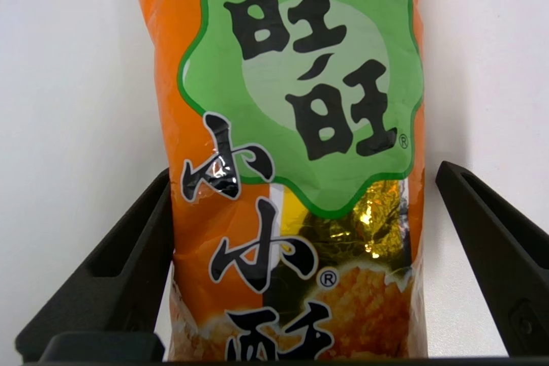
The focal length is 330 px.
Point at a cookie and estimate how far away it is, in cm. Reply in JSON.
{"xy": [293, 178], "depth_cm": 8.4}
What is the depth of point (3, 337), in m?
0.135
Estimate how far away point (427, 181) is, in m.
0.130
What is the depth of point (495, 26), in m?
0.131
